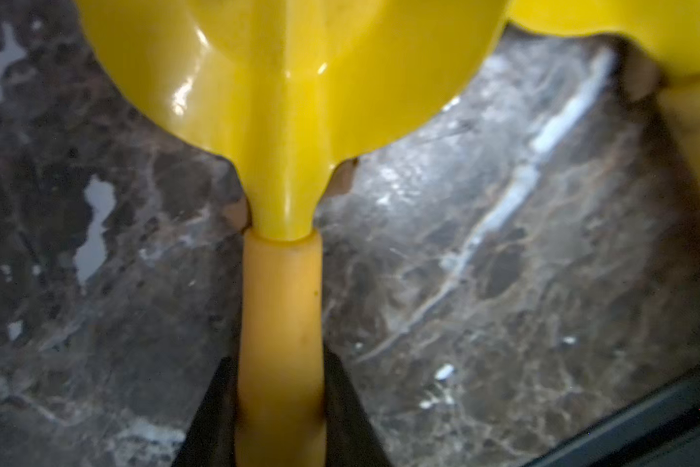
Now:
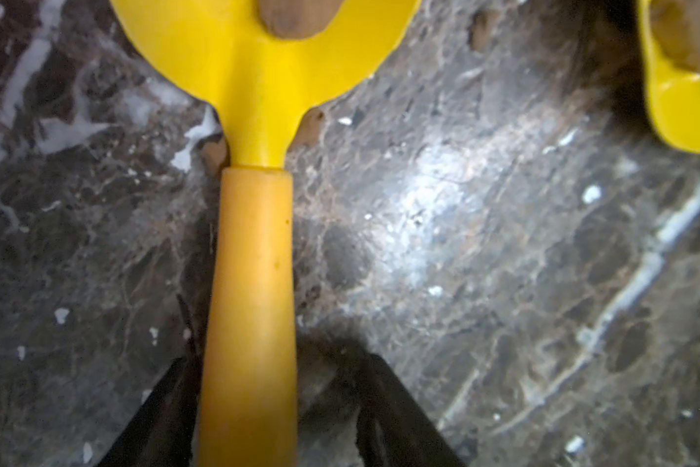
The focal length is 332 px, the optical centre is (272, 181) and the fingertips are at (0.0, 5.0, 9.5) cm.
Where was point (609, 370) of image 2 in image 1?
[479, 296]
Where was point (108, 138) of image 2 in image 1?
out of view
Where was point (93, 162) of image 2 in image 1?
out of view
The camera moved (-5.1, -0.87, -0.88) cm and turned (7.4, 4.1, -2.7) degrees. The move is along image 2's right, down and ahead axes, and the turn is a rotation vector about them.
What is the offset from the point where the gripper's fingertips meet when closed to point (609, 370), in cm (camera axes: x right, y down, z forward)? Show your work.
In image 1: (479, 296)
Lens distortion: small
Corrected for the turn = (479, 296) rotated by (-7.4, -4.1, 2.7) degrees = (451, 350)
Disparity in x = 451 − 609 = -158 px
Pixels from centre = 451 − 272 = 179 px
Depth = (focal length × move right − pixels from centre × move ahead) ÷ disparity = (332 × (-5.1) − 179 × (-0.88)) ÷ (-158) = (-1693.2 − (-157.52)) ÷ (-158) = -1535.68 ÷ (-158) = 9.7 cm
Right of the camera ≈ 9.9 cm
Down from the camera ≈ 5.2 cm
Offset = (right, down, depth) − fingertips = (9.9, 5.2, 9.7) − (0.0, 5.0, 9.5) = (9.9, 0.2, 0.2) cm
Would the fingertips close on that exact spot? no
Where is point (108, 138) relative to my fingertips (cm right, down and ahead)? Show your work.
In image 1: out of view, so can't triangulate
Depth ≈ 8.8 cm
Right of the camera = (x − centre x) × depth ÷ focal length = (108 − 272) × 8.8 ÷ 332 = -4.3 cm
Down from the camera = (y − centre y) × depth ÷ focal length = (138 − 181) × 8.8 ÷ 332 = -1.1 cm
Offset = (right, down, depth) − fingertips = (-4.3, -1.1, 8.8) − (0.0, 5.0, 9.5) = (-4.3, -6.1, -0.7) cm
Would the fingertips close on that exact spot? no
